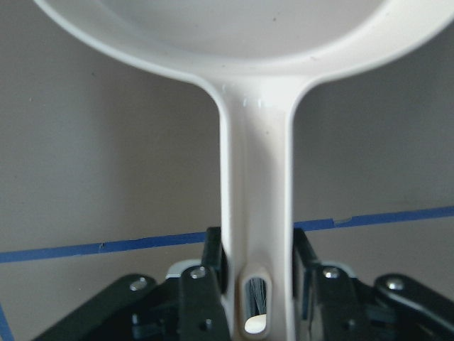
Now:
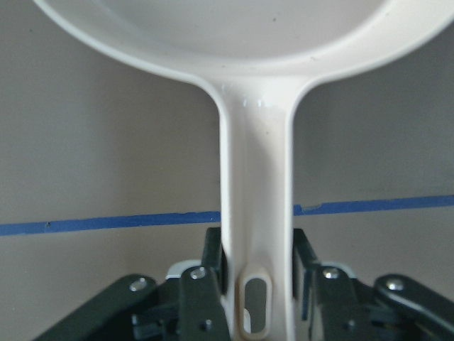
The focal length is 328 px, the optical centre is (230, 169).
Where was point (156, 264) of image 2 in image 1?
hidden
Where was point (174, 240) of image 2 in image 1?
hidden
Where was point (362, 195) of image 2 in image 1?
[388, 207]
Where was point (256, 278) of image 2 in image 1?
moved
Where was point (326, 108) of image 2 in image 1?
[355, 130]
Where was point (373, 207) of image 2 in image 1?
[399, 218]
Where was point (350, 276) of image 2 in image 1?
on the gripper
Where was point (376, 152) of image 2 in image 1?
[401, 168]
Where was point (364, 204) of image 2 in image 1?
[391, 216]
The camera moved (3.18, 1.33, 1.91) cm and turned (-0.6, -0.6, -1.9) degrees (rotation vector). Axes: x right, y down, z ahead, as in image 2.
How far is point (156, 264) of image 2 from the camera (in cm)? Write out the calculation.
In image 1: hidden, so can't triangulate
Depth ≈ 25.3 cm
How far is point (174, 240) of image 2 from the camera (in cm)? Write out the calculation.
In image 1: hidden, so can't triangulate
Depth ≈ 24.9 cm
